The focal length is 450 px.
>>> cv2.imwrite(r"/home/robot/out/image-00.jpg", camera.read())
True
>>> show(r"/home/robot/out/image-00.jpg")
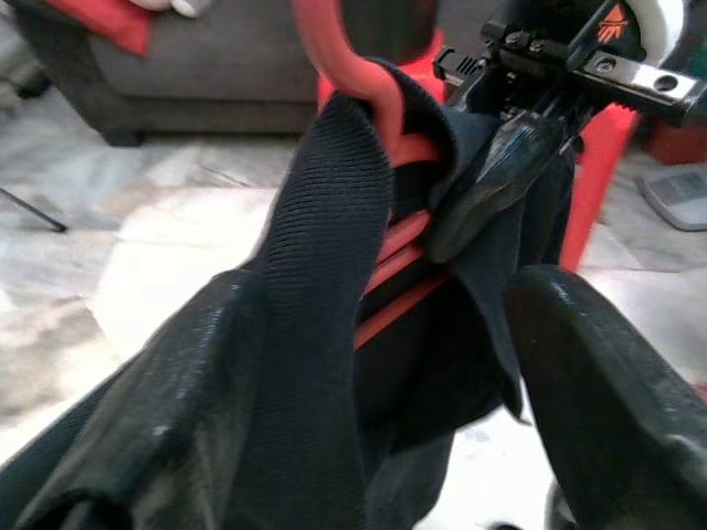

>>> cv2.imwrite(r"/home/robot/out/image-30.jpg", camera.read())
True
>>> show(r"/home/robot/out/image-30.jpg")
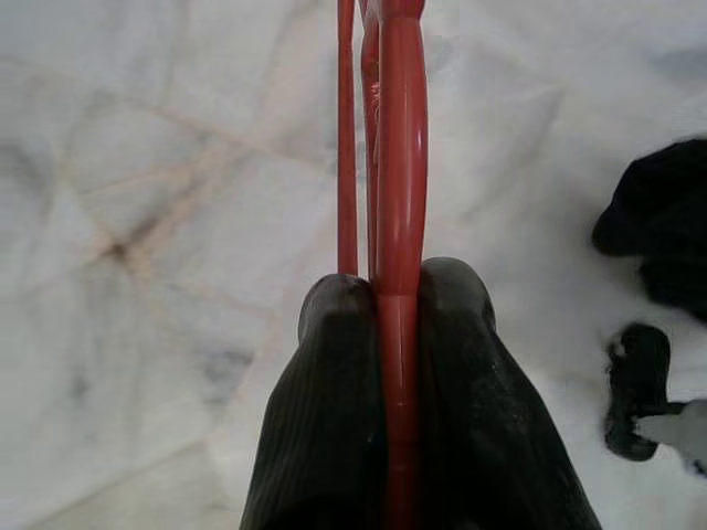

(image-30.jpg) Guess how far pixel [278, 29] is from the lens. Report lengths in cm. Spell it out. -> sixty-five centimetres
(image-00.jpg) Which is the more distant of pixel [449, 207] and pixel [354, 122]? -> pixel [449, 207]
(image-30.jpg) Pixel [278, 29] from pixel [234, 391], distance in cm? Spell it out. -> fifty-four centimetres
